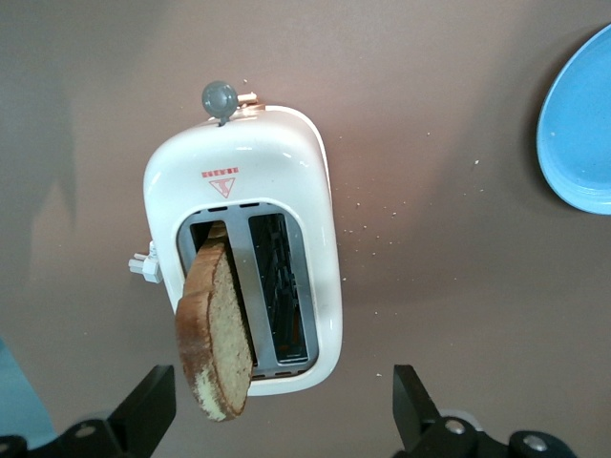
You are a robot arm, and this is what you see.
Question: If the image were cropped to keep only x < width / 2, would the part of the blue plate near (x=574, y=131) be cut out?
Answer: Yes.

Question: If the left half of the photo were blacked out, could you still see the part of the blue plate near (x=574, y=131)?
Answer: Yes.

